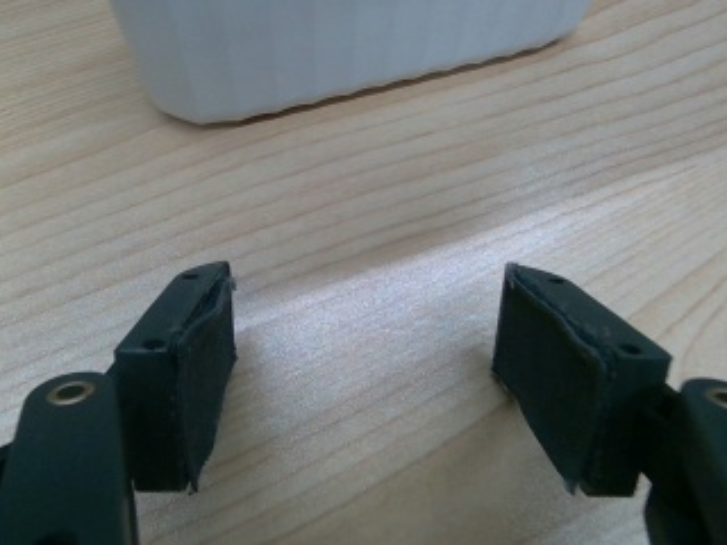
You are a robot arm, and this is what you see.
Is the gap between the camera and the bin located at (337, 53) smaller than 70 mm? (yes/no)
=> no
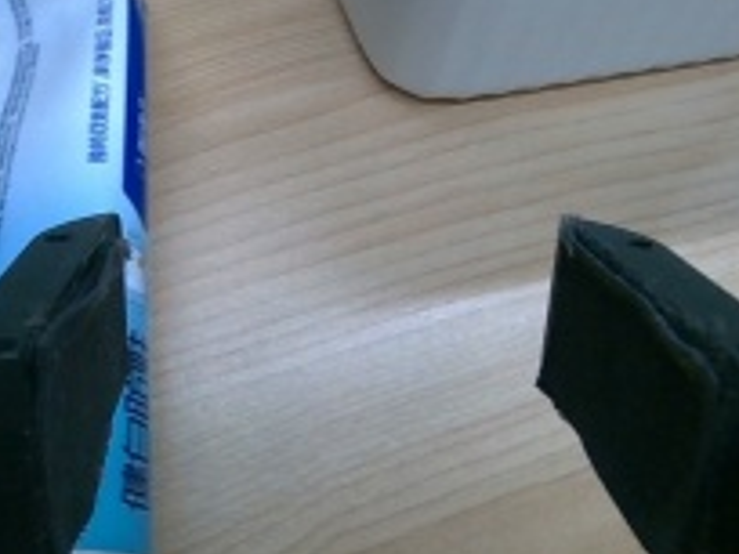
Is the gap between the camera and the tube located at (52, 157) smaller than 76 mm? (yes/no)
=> no
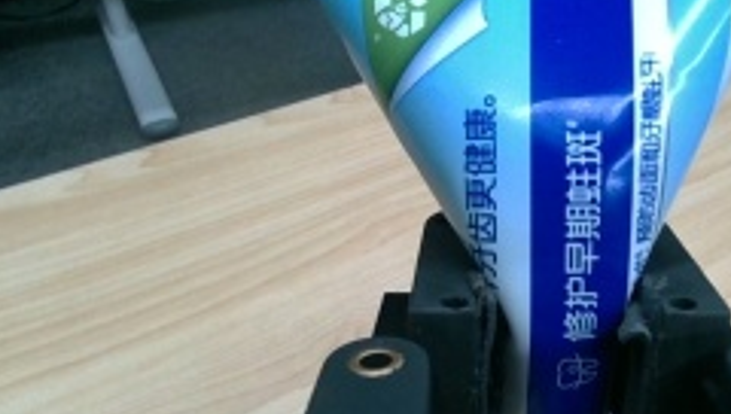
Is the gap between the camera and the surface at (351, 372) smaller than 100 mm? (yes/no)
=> yes
